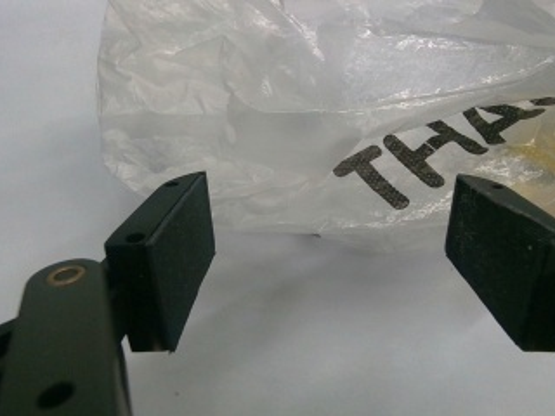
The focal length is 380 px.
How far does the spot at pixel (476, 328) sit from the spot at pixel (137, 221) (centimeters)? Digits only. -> 12.8
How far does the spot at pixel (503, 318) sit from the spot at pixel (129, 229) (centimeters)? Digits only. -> 8.3
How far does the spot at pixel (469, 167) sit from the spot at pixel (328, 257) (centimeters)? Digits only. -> 7.8
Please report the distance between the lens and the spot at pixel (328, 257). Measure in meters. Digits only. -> 0.152
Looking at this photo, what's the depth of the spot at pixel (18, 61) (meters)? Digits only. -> 0.202
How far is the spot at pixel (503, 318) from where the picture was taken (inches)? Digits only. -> 3.2
